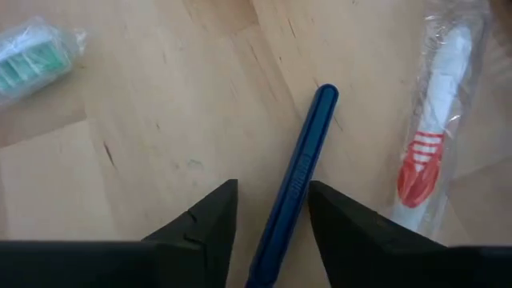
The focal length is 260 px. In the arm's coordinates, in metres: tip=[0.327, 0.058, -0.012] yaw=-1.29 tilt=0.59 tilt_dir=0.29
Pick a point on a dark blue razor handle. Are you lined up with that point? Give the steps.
Dark blue razor handle: pixel (300, 167)
Spot straight below the gripper: (279, 190)
Gap right in the picture ~ 0.008 m
Gap up in the picture ~ 0.009 m
Picture right, in the arm's axes = (cos(yaw), sin(yaw)) = (cos(-1.29), sin(-1.29)) = (0.277, -0.961)
Picture up, in the arm's axes = (-sin(yaw), cos(yaw)) = (0.961, 0.277)
Move = gap right * picture right + gap up * picture up = 0.008 * (0.277, -0.961) + 0.009 * (0.961, 0.277) = (0.011, -0.005) m
New position = tip + move = (0.327, 0.058) + (0.011, -0.005) = (0.338, 0.053) m
Distance to move = sqrt(0.011**2 + (-0.005)**2) = 0.012 m
Lined up (within 0.02 m)? 0.012 < 0.02, so yes
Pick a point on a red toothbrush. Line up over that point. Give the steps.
Red toothbrush: pixel (432, 137)
Spot straight below the gripper: (279, 190)
Gap right in the picture ~ 0.066 m
Gap up in the picture ~ 0.023 m
Picture right, in the arm's axes = (cos(yaw), sin(yaw)) = (cos(-1.29), sin(-1.29)) = (0.277, -0.961)
Picture up, in the arm's axes = (-sin(yaw), cos(yaw)) = (0.961, 0.277)
Move = gap right * picture right + gap up * picture up = 0.066 * (0.277, -0.961) + 0.023 * (0.961, 0.277) = (0.040, -0.057) m
New position = tip + move = (0.327, 0.058) + (0.040, -0.057) = (0.367, 0.001) m
Distance to move = sqrt(0.040**2 + (-0.057)**2) = 0.070 m
Lined up before moving (within 0.02 m)? 0.070 >= 0.02, so no
